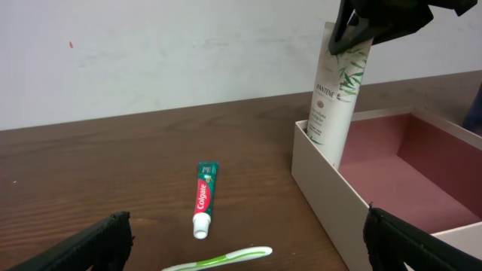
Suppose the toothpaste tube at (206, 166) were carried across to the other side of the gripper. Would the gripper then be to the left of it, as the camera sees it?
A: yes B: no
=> A
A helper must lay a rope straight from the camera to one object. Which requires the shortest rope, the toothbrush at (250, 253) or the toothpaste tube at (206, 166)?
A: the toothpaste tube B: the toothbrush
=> B
